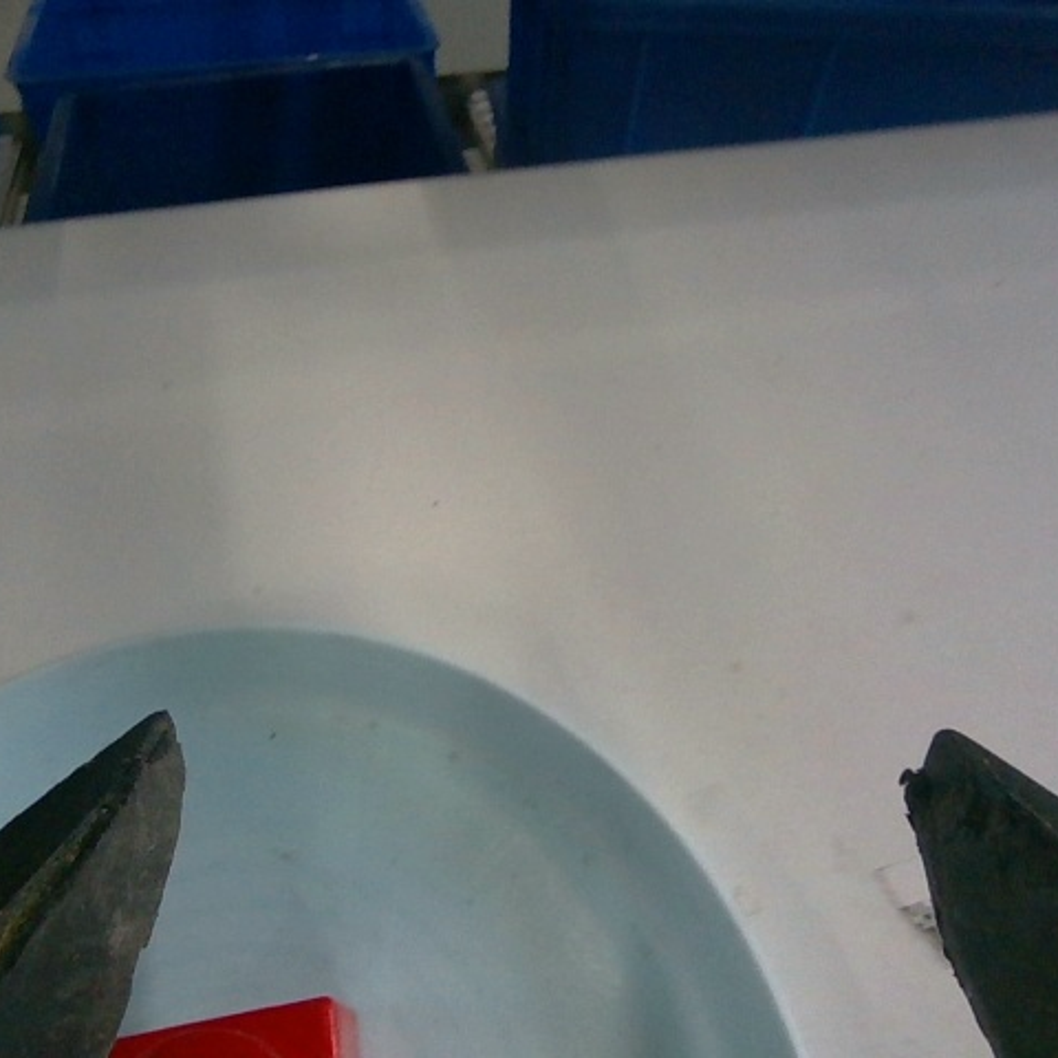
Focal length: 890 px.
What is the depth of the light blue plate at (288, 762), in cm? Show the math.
Physical size ≈ 6.6 cm
Edges: (267, 1003), (300, 632)
Apparent size = √((300 - 267)² + (1003 - 632)²) = 372 px
Distance from the camera = focal length · physical size / apparent size = 890 · 6.6 / 372 = 15.8 cm
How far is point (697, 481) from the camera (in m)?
0.218
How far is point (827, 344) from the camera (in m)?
0.246
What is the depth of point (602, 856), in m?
0.157
